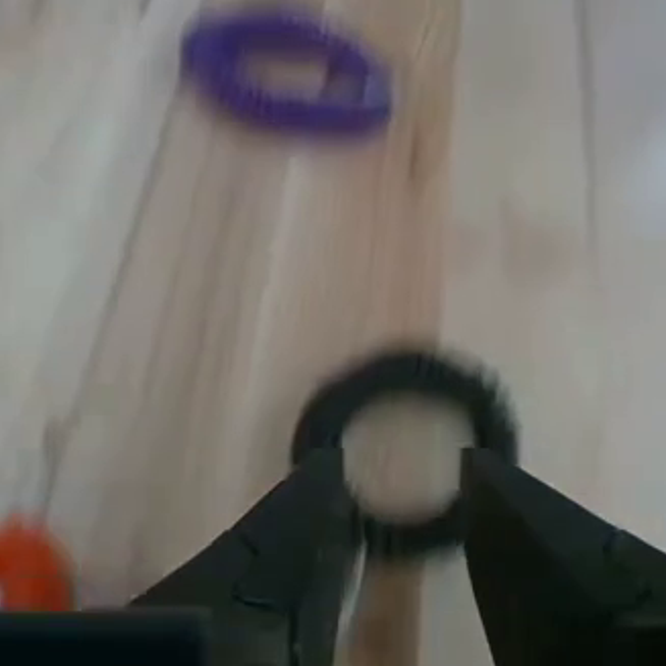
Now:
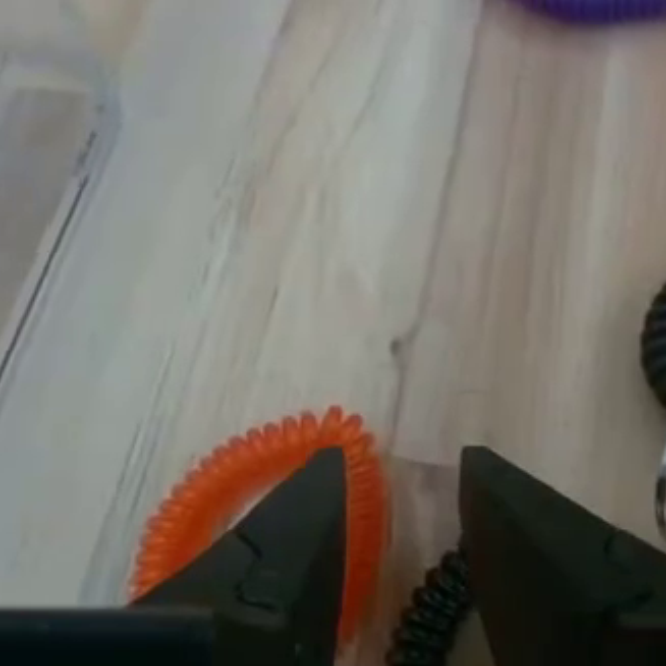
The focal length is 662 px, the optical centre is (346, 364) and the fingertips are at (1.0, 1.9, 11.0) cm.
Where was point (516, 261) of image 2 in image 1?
[184, 354]
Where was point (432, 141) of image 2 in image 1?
[110, 220]
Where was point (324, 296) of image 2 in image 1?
out of view
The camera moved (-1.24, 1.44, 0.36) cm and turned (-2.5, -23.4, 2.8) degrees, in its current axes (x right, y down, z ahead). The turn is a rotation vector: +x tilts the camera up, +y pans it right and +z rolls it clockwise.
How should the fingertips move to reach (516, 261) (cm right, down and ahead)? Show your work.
In image 1: (184, 354)
Lens distortion: small
With the camera's turn undone = (184, 354) rotated by (2.5, 23.4, -2.8) degrees = (457, 326)
Parallax in y = 326 − 261 = 65 px
Pixels from centre = 326 − 364 = -38 px
Depth = (focal length × move down − pixels from centre × move ahead) ÷ parallax = (662 × 1.44 − (-38) × 0.36) ÷ 65 = (953.28 − (-13.68)) ÷ 65 = 966.96 ÷ 65 = 14.9 cm
Right of the camera = (x − centre x) × depth ÷ focal length = (516 − 346) × 14.9 ÷ 662 = 3.8 cm
Down from the camera = (y − centre y) × depth ÷ focal length = (261 − 364) × 14.9 ÷ 662 = -2.3 cm
From the fingertips = (right, down, depth) − fingertips = (3.8, -2.3, 14.9) − (1.0, 1.9, 11.0) = (2.8, -4.2, 3.9) cm
Would the fingertips close on that exact spot? no
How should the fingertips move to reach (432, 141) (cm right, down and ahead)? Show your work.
In image 1: (110, 220)
Lens distortion: small
With the camera's turn undone = (110, 220) rotated by (2.5, 23.4, -2.8) degrees = (382, 203)
Parallax in y = 203 − 141 = 62 px
Pixels from centre = 203 − 364 = -161 px
Depth = (focal length × move down − pixels from centre × move ahead) ÷ parallax = (662 × 1.44 − (-161) × 0.36) ÷ 62 = (953.28 − (-57.96)) ÷ 62 = 1011.24 ÷ 62 = 16.3 cm
Right of the camera = (x − centre x) × depth ÷ focal length = (432 − 346) × 16.3 ÷ 662 = 2.1 cm
Down from the camera = (y − centre y) × depth ÷ focal length = (141 − 364) × 16.3 ÷ 662 = -5.5 cm
From the fingertips = (right, down, depth) − fingertips = (2.1, -5.5, 16.3) − (1.0, 1.9, 11.0) = (1.1, -7.4, 5.3) cm
Would the fingertips close on that exact spot? no
